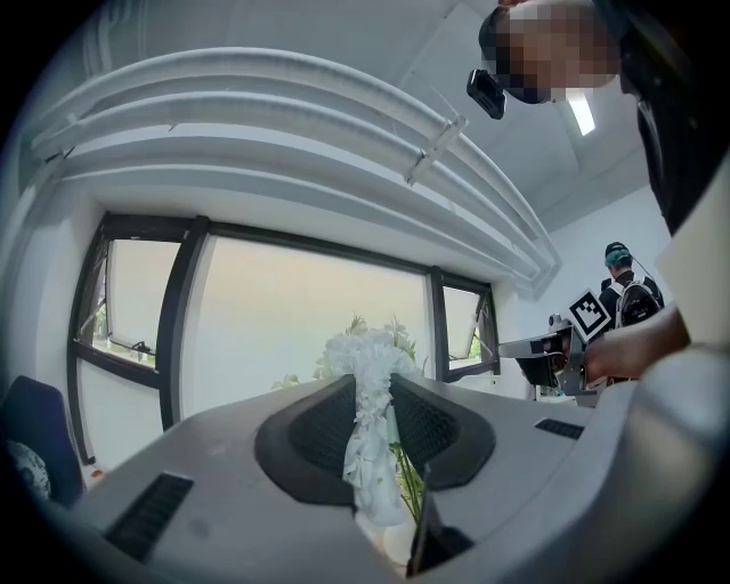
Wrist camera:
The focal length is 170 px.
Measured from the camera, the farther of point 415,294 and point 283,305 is point 415,294.
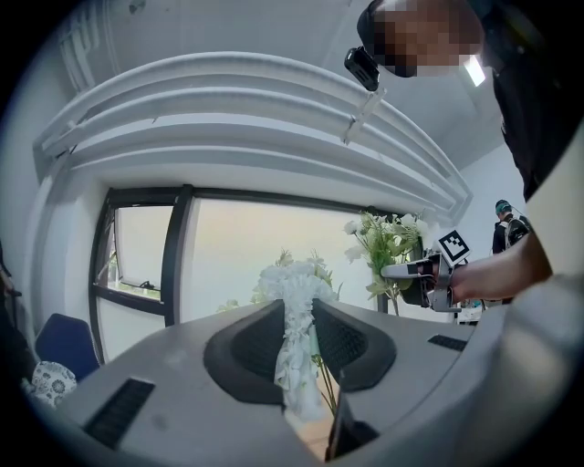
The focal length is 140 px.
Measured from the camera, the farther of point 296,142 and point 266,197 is point 266,197.
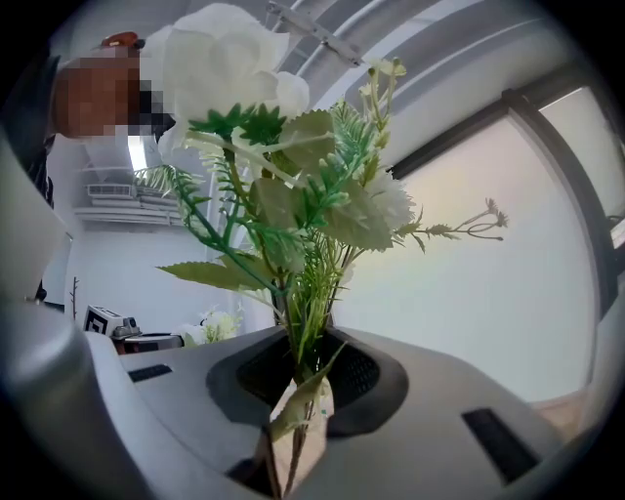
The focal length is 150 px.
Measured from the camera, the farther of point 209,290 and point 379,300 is point 209,290.
